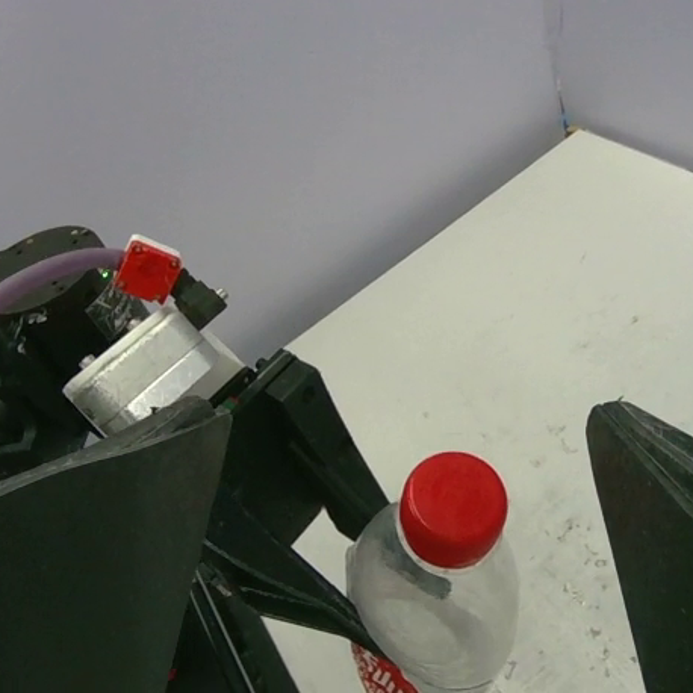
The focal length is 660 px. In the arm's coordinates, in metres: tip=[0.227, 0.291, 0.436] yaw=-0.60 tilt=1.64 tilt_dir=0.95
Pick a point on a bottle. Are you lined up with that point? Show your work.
Bottle: pixel (428, 593)
Going straight down, the gripper lands at: (467, 525)
Error right in the picture: about -0.027 m
Error up in the picture: about 0.002 m
Picture right, in the arm's axes = (cos(yaw), sin(yaw)) = (cos(-0.60), sin(-0.60)) = (0.825, -0.565)
Picture up, in the arm's axes = (-sin(yaw), cos(yaw)) = (0.565, 0.825)
Move = error right * picture right + error up * picture up = -0.027 * (0.825, -0.565) + 0.002 * (0.565, 0.825) = (-0.021, 0.017) m
Target = tip + move = (0.227, 0.291) + (-0.021, 0.017) = (0.206, 0.308) m
Distance to move = sqrt((-0.021)^2 + 0.017^2) = 0.027 m
Lined up (within 0.02 m)? 0.027 >= 0.02, so no
